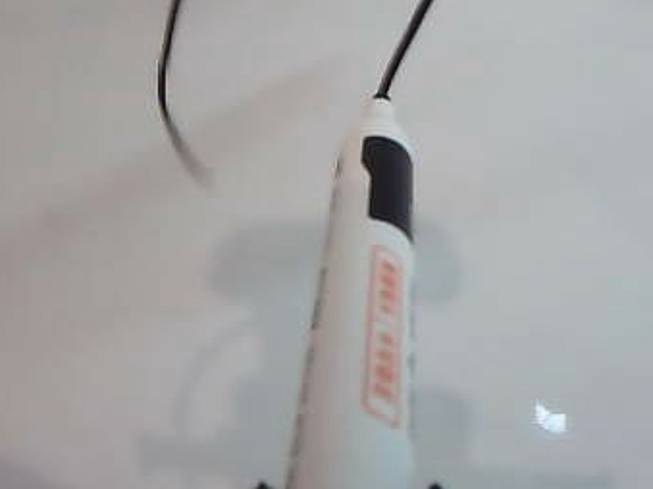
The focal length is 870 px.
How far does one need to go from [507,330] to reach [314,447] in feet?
0.761

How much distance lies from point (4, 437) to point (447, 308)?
0.315 m

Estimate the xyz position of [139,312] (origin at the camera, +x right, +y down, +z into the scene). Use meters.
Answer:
(-0.083, 0.030, 0.411)

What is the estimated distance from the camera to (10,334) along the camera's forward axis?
1.531 feet

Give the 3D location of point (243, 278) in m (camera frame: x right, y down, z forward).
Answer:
(-0.034, 0.014, 0.371)

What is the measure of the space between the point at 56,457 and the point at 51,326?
10.9cm

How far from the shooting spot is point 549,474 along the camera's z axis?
340 mm

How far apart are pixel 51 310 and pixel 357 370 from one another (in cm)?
35.0

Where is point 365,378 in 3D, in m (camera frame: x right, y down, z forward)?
(0.005, 0.017, 0.116)

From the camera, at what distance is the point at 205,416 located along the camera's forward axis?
43.0 centimetres

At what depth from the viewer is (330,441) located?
106 mm

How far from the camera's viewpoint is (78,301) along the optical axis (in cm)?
42.7

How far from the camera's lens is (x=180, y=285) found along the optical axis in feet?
1.283

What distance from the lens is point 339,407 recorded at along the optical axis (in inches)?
4.37

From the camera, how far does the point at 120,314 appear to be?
1.371 ft

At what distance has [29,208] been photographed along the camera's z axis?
1.345 ft
